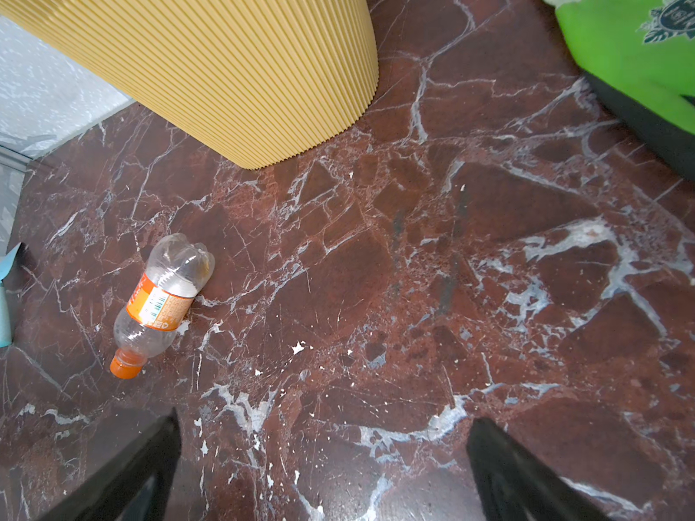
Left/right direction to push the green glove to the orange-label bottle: left.
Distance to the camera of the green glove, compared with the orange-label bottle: closer.
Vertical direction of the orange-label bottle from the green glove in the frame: down
